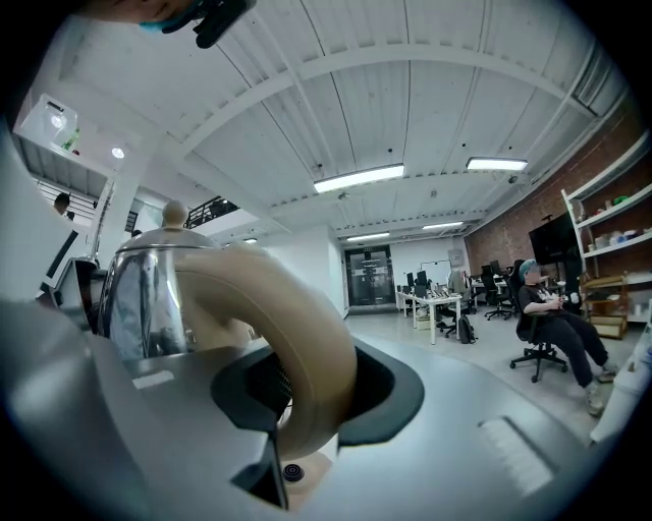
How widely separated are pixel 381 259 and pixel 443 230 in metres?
2.307

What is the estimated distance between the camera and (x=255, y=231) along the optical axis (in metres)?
4.278

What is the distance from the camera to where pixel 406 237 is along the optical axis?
179.94 inches

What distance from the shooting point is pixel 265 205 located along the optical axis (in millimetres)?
3018

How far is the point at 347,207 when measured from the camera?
3.378 meters

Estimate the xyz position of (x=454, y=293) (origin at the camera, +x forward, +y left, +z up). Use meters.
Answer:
(2.325, -2.424, -0.668)

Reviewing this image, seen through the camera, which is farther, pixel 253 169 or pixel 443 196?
pixel 443 196

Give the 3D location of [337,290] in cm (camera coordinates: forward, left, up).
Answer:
(417.7, -37.0, -90.6)

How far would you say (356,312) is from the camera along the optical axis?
15.736ft

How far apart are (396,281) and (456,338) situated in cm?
268.5

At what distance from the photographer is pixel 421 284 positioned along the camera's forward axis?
275.9 cm

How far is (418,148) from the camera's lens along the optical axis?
168.1 cm

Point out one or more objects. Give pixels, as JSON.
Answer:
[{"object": "thick beige handle", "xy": [301, 335]}]

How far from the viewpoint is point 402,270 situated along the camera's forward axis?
15.132 feet

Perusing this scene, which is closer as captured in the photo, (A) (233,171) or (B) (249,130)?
(B) (249,130)

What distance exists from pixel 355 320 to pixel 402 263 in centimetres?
235.4

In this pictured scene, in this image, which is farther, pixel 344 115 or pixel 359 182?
pixel 359 182

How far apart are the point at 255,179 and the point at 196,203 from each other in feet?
13.440
